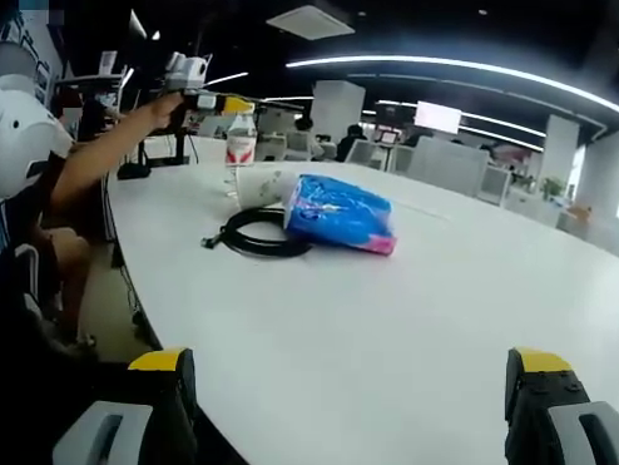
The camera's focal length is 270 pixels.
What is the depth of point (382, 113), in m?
4.300
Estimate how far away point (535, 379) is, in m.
0.067
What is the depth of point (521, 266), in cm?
38.3
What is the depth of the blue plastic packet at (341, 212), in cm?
33.3
